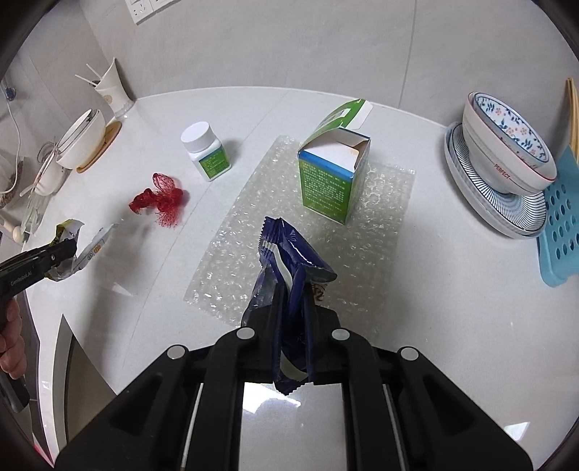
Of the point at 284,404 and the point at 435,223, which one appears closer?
the point at 284,404

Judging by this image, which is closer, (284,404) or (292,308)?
(292,308)

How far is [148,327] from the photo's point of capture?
0.632 ft

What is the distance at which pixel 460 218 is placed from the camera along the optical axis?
20.5 centimetres

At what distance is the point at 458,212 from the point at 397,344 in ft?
0.54

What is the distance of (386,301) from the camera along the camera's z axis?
18.1 centimetres

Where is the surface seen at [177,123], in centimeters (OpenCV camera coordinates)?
(-22.5, -21.7, 34.6)

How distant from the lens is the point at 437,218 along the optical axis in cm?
20.9

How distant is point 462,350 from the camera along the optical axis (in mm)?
149

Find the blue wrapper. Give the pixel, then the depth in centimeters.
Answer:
(290, 261), 10.3 centimeters

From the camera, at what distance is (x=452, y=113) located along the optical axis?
240 millimetres

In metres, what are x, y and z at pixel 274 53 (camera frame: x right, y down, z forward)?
(-0.033, -0.302, 0.278)

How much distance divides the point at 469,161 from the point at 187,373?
32.9 centimetres

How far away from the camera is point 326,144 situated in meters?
0.15

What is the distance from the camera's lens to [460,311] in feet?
0.54

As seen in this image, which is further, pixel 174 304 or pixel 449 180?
pixel 449 180

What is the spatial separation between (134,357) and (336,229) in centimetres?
27.0

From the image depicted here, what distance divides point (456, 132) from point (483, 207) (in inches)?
4.59
